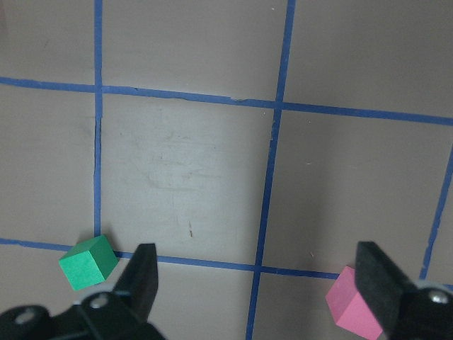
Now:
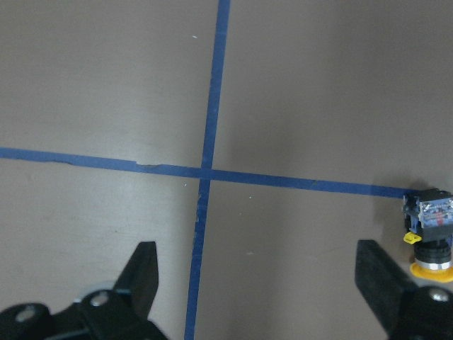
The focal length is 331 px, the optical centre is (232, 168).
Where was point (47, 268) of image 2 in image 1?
[165, 175]
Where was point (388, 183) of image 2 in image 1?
[408, 111]
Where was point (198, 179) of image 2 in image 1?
[273, 109]
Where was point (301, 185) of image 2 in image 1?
[346, 113]
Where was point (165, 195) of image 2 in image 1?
[250, 121]
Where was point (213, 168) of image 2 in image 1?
[283, 101]
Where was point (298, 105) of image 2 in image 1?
[344, 55]
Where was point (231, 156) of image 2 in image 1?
[296, 92]
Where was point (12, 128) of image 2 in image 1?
[148, 75]
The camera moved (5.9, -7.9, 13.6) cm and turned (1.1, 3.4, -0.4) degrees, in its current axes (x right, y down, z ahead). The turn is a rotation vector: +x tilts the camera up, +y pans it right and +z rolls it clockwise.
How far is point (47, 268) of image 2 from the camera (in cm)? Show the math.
Same point in image 1: (165, 175)
Lens distortion: small
Without the rotation = (165, 175) rotated by (-1.1, -3.4, 0.4) degrees = (144, 181)
Parallax in x = 144 - 47 = 97 px
Pixels from centre = 144 - 232 = -88 px
Depth = (focal length * move right - pixels from centre * move ahead) / parallax = (331 * 5.9 - (-88) * 13.6) / 97 = (1952.9 - (-1196.8)) / 97 = 3149.7 / 97 = 32.5 cm
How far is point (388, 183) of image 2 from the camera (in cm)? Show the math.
Same point in image 1: (408, 111)
Lens distortion: small
Without the rotation = (408, 111) rotated by (-1.1, -3.4, 0.4) degrees = (383, 120)
Parallax in y = 120 - 183 = -63 px
Pixels from centre = 120 - 168 = -48 px
Depth = (focal length * move down - pixels from centre * move ahead) / parallax = (331 * (-7.9) - (-48) * 13.6) / (-63) = (-2614.9 - (-652.8)) / (-63) = -1962.1 / (-63) = 31.1 cm
